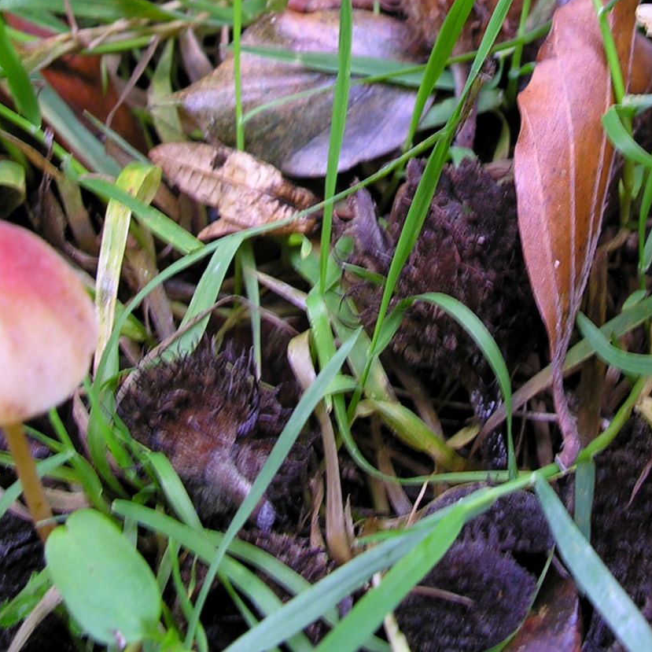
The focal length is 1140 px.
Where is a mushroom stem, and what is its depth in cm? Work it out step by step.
Location: (28, 480)
Edge pixels: (10, 422), (48, 537)
Size in the image = sqrt((48 - 10)**2 + (537 - 422)**2) = 121 px
Actual size ~ 1.6 cm
Distance = focal length * actual size / size in the image = 1140 * 1.6 / 121 = 15.1 cm
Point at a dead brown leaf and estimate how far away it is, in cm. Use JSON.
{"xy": [571, 164], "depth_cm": 17.7}
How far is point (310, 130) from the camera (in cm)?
20.1
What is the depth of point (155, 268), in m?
0.191
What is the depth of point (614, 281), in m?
0.194
